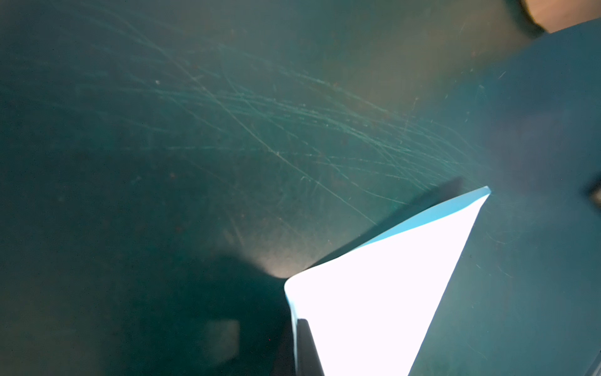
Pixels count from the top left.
farther from camera (the spot at pixel 521,95 vs the spot at pixel 289,63) = spot at pixel 521,95
farther from camera (the spot at pixel 98,47 vs the spot at pixel 462,199) = spot at pixel 462,199
farther from camera (the spot at pixel 379,54 vs the spot at pixel 224,18) = spot at pixel 379,54
depth of the spot at pixel 51,119 (inches) = 2.4
